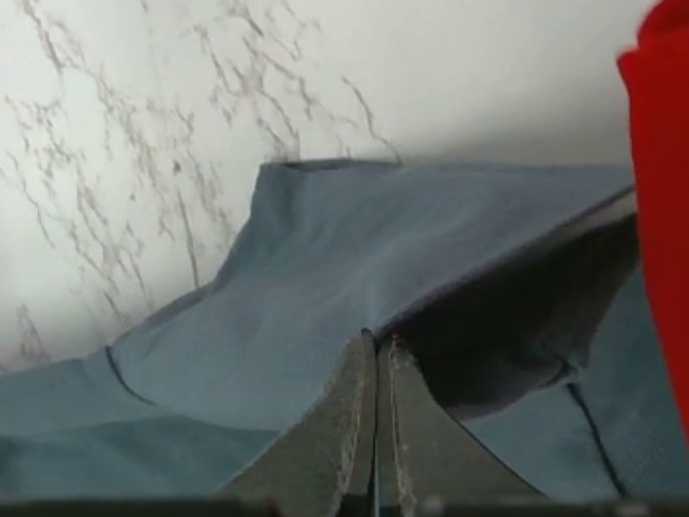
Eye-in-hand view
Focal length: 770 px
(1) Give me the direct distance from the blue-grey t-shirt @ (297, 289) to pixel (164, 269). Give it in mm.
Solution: The distance is about 125 mm.
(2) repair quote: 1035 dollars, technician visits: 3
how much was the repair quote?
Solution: 1035 dollars
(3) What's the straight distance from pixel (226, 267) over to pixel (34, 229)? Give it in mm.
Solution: The distance is about 183 mm.
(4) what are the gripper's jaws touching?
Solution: the edge of the blue-grey fabric
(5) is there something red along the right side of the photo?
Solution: yes, there is
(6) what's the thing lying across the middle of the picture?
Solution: it's a blue-grey piece of clothing that looks like a t-shirt.
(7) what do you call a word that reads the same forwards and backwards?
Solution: it's called a palindrome.
